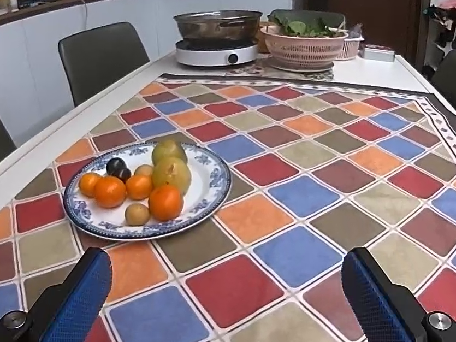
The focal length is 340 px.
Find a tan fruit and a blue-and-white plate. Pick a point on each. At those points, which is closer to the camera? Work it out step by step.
Tan fruit: pixel (171, 171), depth ≈ 39.0 cm
Blue-and-white plate: pixel (211, 176), depth ≈ 44.0 cm
Depths: 39.0 < 44.0
Closer to the camera: tan fruit
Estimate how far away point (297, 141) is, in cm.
54.0
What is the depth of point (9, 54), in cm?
97.8
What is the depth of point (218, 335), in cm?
24.8
